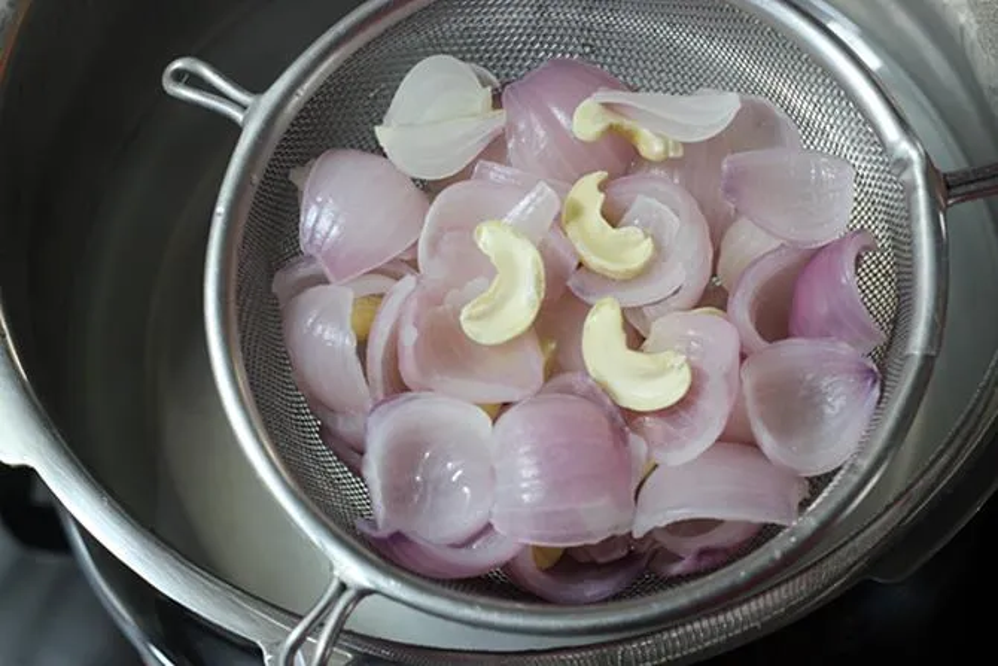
the sliced onion located at (x=720, y=490) overall length (centimeters) = 4
the cashew nut located at (x=505, y=286) distance from the sliced onion located at (x=720, y=490) (centimeters) = 7
the cashew nut located at (x=505, y=286) distance from viewpoint (centimeters) = 43
est. length of the cashew nut located at (x=505, y=286) (centimeters) = 3
